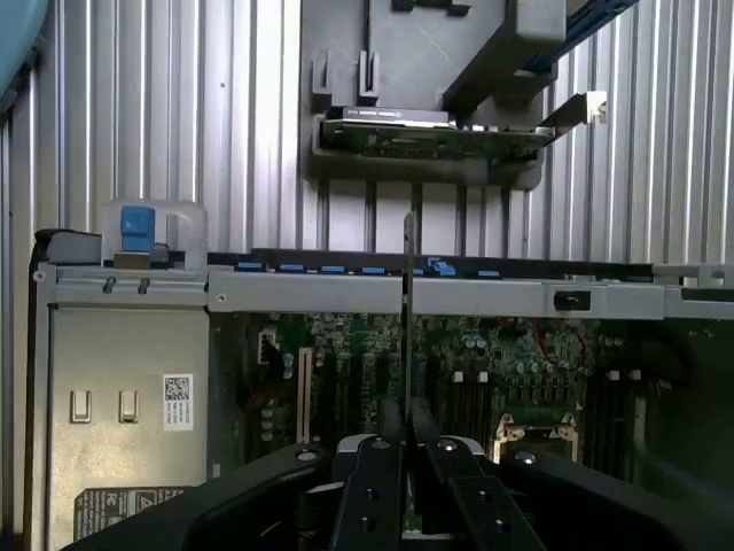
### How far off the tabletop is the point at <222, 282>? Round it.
0.17m

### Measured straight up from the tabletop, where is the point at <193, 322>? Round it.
0.17m

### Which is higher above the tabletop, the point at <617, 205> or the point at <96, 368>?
the point at <96, 368>

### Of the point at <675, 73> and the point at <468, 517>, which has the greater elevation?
the point at <468, 517>

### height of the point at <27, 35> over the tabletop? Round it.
0.04m

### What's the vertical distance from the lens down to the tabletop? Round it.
0.38m

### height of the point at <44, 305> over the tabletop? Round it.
0.17m

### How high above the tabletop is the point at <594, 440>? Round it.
0.02m

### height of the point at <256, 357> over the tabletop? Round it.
0.03m

